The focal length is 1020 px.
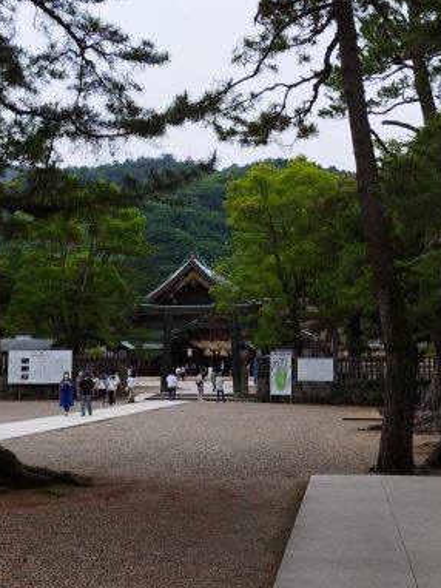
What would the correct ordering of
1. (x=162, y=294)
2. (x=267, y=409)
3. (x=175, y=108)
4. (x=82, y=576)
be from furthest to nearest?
(x=162, y=294)
(x=267, y=409)
(x=175, y=108)
(x=82, y=576)

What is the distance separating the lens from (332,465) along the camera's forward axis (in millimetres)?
15566

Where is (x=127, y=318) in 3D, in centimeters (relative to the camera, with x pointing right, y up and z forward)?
(-420, -110, 4565)

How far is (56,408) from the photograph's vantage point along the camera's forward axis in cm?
3376

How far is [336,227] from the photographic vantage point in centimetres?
1764

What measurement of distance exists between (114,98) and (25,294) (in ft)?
103

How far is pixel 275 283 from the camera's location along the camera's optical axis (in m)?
37.0

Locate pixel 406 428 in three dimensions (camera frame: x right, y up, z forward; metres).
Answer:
(2.56, -1.85, 14.11)

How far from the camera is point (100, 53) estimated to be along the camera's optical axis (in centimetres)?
1225

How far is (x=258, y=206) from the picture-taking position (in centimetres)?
3633

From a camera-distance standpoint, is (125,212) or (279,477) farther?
(125,212)

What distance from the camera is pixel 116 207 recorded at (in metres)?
12.7

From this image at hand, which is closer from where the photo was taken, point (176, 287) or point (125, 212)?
point (125, 212)

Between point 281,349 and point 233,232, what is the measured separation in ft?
15.8

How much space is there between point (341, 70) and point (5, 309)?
1487 inches

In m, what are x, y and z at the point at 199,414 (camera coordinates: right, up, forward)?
(-0.60, -3.45, 29.20)

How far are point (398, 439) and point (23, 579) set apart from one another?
8.21 meters

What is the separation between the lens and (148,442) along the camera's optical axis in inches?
749

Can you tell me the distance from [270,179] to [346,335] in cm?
879

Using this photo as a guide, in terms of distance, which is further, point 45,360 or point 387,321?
point 45,360

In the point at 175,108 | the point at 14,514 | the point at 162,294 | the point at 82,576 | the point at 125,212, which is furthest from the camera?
the point at 162,294

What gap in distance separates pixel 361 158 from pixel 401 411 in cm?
355

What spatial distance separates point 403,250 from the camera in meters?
23.2
